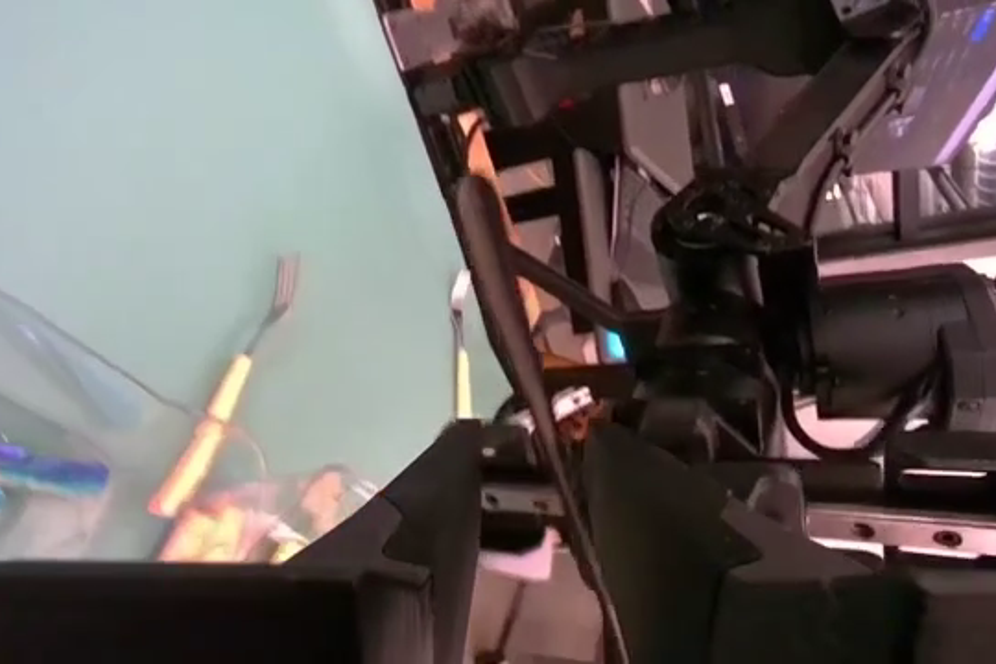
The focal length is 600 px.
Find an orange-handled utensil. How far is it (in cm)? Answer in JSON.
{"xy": [181, 486], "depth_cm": 36.4}
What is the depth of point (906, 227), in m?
3.38
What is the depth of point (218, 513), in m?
0.38
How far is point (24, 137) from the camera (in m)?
0.31
